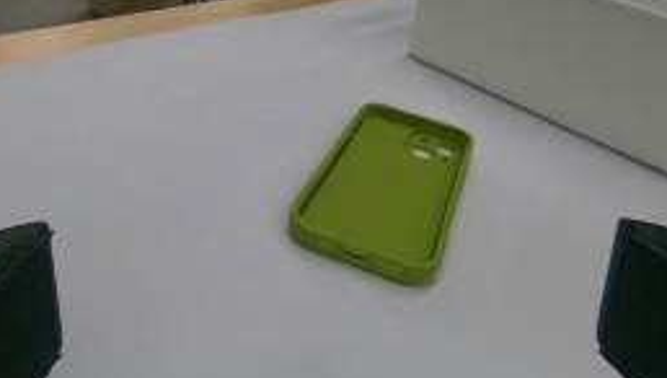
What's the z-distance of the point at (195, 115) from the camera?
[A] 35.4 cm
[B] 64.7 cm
[A]
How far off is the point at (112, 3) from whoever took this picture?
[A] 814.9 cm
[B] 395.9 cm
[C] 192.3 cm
[C]
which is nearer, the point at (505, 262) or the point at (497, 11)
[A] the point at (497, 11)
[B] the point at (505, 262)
[B]
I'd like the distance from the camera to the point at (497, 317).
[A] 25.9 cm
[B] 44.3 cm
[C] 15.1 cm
[A]
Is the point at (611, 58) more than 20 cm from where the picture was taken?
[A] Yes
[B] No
[A]
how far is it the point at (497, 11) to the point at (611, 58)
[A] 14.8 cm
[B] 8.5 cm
[B]
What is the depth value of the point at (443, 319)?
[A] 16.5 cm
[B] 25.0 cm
[B]
